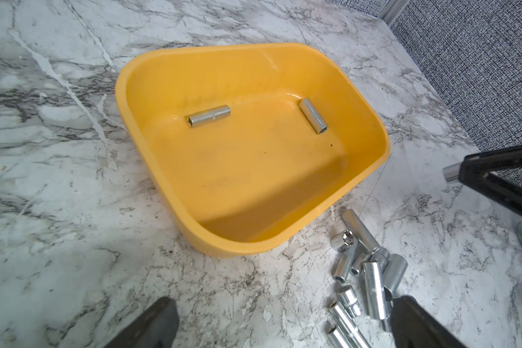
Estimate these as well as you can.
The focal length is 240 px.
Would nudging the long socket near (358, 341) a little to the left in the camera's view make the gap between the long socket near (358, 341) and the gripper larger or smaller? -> smaller
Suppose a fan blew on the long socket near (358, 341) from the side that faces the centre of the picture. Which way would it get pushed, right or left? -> right
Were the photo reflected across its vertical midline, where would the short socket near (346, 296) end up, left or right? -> left
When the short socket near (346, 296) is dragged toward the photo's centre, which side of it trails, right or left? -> right
